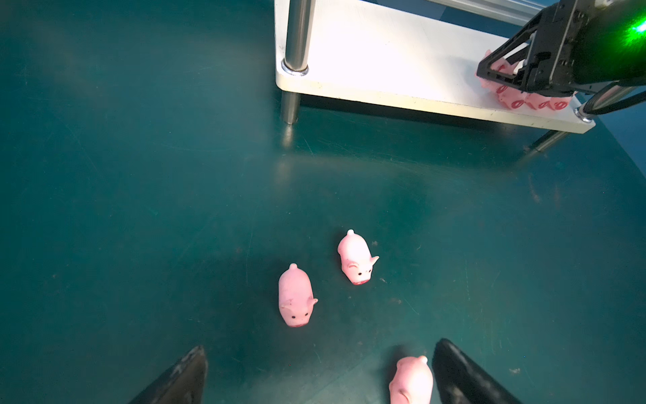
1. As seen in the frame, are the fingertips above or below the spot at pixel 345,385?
above
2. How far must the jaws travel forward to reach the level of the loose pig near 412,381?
0.051 metres
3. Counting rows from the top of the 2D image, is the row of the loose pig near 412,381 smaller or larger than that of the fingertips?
larger
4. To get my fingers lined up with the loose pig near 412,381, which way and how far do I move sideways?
right by 0.081 metres
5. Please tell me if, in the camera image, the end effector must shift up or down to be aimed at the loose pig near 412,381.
down
